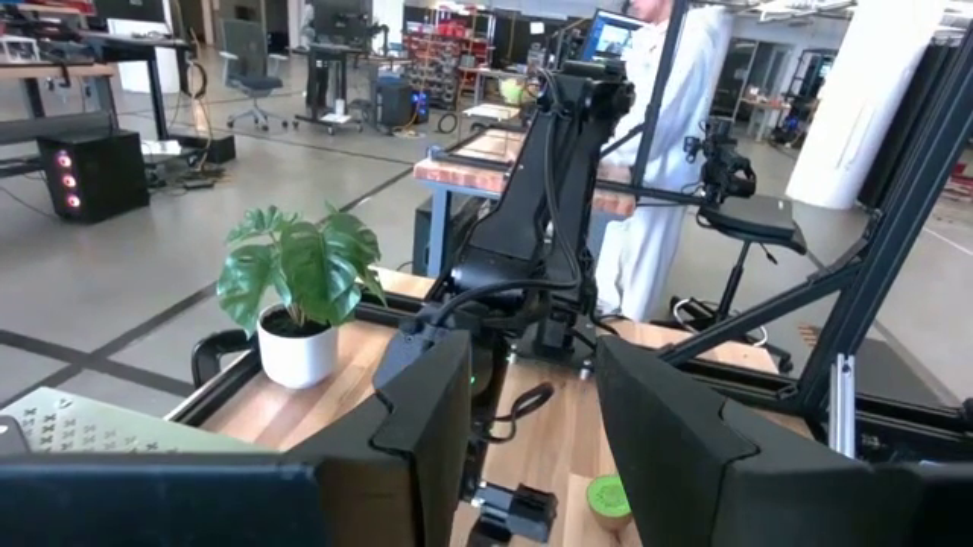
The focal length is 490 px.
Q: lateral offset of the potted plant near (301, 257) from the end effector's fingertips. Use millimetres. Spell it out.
Left two hundred four millimetres.

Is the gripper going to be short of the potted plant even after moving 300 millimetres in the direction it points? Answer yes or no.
Yes.

